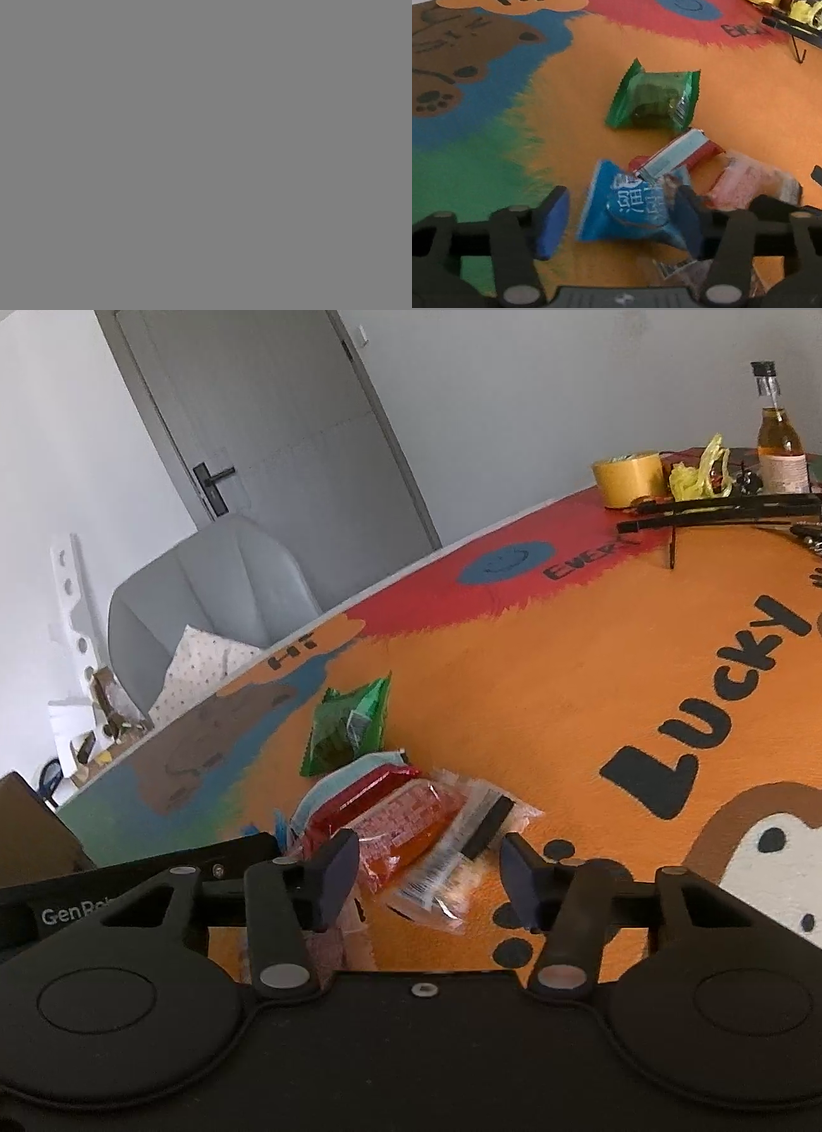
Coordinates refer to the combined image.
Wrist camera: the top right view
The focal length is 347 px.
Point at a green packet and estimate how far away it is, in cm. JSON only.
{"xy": [654, 98], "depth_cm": 22.4}
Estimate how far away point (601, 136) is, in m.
0.222
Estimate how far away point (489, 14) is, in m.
0.310
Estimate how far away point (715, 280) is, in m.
0.064
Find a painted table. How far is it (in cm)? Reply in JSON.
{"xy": [418, 153], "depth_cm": 17.7}
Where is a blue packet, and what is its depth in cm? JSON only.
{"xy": [633, 209], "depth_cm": 15.6}
